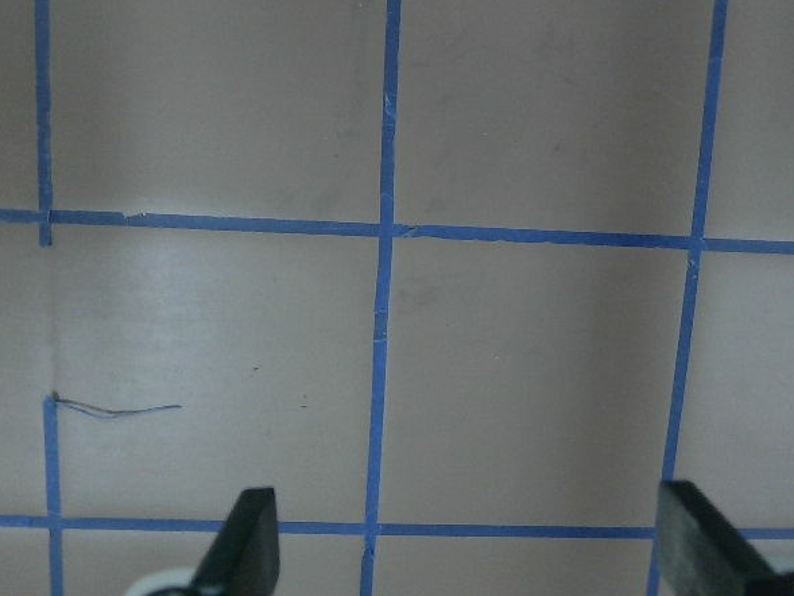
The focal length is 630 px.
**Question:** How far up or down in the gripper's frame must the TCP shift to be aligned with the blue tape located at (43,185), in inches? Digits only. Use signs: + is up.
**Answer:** 3.6

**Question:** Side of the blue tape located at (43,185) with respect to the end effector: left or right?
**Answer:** left

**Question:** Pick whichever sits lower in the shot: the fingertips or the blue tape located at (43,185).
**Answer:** the fingertips

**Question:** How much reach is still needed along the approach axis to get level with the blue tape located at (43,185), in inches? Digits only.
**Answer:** 11.8

